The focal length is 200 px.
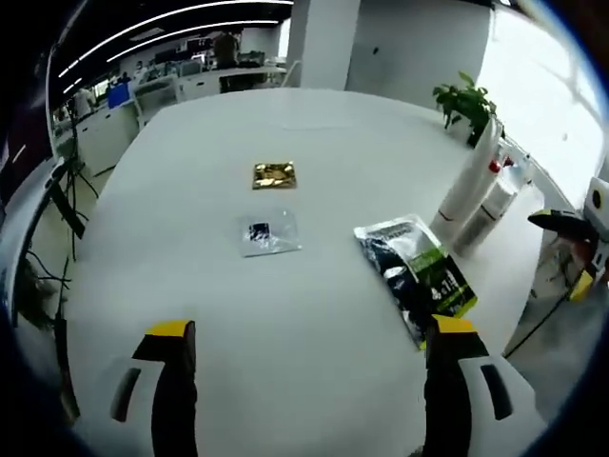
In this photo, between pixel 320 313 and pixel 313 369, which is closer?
pixel 313 369

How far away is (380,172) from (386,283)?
0.225 meters

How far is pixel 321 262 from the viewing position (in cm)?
21.1

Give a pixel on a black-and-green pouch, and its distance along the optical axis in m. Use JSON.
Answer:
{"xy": [416, 271], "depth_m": 0.206}

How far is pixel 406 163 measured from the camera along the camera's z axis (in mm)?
392

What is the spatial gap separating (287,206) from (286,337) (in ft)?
0.533

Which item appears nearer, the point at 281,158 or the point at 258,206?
the point at 258,206

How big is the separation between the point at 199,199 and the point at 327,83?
2938mm

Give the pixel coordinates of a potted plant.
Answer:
(466,100)

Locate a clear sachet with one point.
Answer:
(267, 232)

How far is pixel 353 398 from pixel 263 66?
3.244m

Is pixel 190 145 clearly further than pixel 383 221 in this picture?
Yes

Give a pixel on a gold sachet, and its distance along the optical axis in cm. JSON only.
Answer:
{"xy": [274, 175], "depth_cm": 30.4}

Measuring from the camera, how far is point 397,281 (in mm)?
198

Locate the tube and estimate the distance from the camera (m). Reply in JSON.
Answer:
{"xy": [469, 178], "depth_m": 0.181}

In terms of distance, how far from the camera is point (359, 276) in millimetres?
202

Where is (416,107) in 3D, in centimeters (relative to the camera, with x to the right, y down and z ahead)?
(74.0, -83.5, 106.2)

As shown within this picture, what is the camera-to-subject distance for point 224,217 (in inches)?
9.37

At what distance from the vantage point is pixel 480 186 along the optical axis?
0.184 meters

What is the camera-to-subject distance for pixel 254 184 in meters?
0.286

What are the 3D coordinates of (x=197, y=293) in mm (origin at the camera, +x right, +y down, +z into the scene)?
(-110, 64, 169)

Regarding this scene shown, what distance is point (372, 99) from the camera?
88.8 cm
